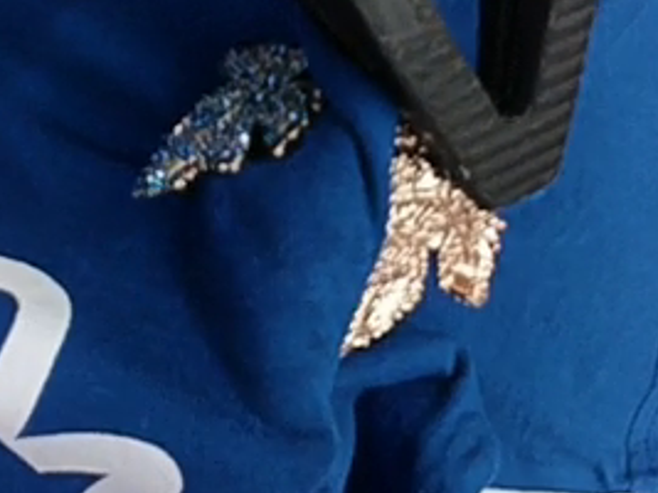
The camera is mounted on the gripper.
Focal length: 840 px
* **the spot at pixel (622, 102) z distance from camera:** 0.21 meters
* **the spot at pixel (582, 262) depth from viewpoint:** 0.20 meters
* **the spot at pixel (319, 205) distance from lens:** 0.13 meters
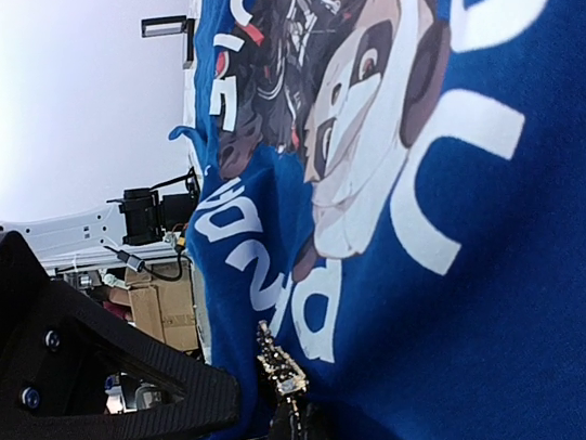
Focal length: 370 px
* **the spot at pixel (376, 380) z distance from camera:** 0.08 meters
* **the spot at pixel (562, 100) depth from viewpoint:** 0.04 meters
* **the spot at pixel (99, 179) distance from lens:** 0.70 meters
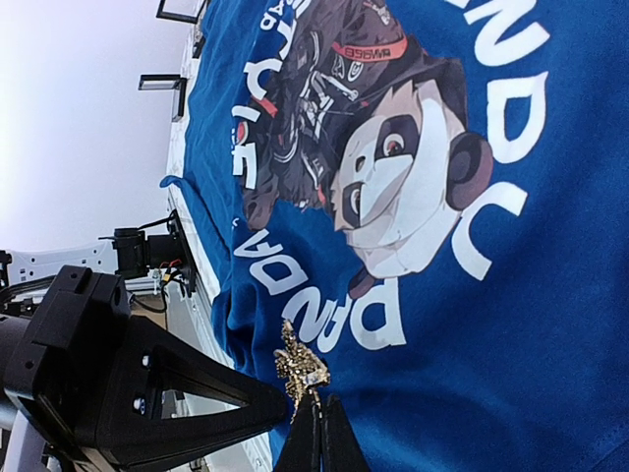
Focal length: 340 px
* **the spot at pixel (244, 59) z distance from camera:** 0.27 meters
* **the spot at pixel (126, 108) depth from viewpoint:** 0.57 meters
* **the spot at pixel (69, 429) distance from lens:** 0.08 meters
